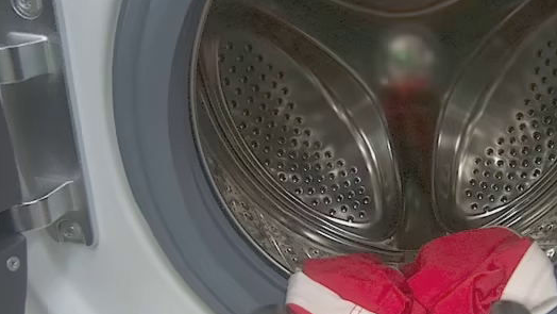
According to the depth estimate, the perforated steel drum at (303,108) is sixty-eight centimetres from the camera.
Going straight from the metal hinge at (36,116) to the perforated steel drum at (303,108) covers forty-one centimetres.
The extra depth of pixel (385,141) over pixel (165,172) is thirty-four centimetres.
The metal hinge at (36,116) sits thirty-one centimetres from the camera.
